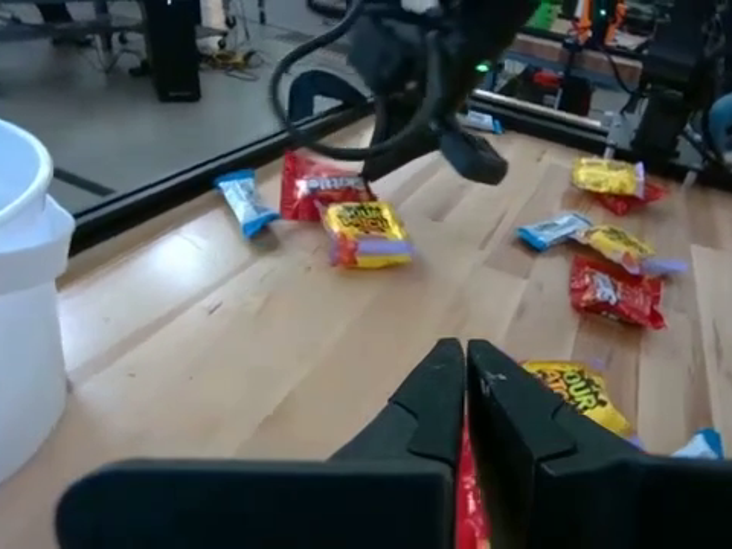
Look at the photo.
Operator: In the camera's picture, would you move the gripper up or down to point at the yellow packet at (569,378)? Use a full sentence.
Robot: To face the yellow packet at (569,378) head-on, the arm should shift in its camera frame down.
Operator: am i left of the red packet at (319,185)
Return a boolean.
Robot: false
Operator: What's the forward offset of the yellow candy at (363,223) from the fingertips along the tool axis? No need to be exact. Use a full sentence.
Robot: The approach-axis offset between the TCP and the yellow candy at (363,223) is 27 cm.
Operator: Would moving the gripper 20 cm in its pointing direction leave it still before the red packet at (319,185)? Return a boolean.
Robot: true
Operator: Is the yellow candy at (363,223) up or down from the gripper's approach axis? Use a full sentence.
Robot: In the end effector's frame, pointing straight at the yellow candy at (363,223) requires the gripper to move down.
